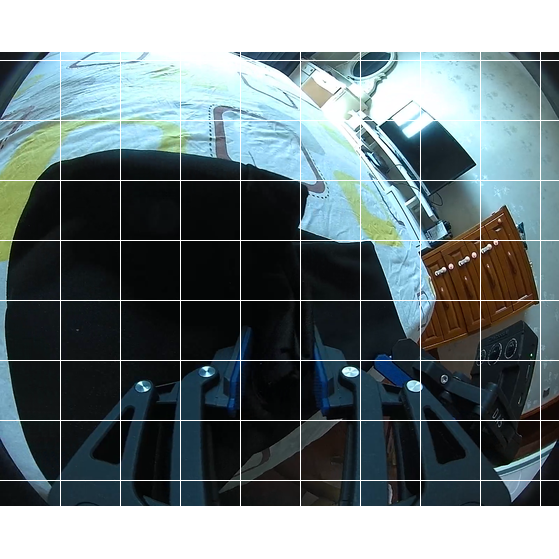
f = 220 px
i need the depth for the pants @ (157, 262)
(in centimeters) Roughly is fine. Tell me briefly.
That's 12 centimeters.
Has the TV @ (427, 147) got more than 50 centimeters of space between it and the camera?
Yes.
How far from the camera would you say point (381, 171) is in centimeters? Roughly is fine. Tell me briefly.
148 centimeters, roughly.
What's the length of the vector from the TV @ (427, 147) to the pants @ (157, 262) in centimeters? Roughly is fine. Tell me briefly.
Somewhere around 192 centimeters.
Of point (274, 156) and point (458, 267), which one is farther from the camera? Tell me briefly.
Point (458, 267) is the more distant one.
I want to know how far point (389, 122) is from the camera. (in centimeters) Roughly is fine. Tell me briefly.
It's roughly 139 centimeters from the lens.
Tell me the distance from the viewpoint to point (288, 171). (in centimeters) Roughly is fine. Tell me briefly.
I'd say 30 centimeters.
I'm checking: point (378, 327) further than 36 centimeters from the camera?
No.
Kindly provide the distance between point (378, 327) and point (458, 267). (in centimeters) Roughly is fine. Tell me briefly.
~128 centimeters
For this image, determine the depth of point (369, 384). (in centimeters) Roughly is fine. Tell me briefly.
About 7 centimeters from the camera.
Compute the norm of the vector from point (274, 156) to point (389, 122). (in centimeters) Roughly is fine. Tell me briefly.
The distance is about 193 centimeters.
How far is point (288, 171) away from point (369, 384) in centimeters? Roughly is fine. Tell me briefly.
Roughly 31 centimeters in a straight line.
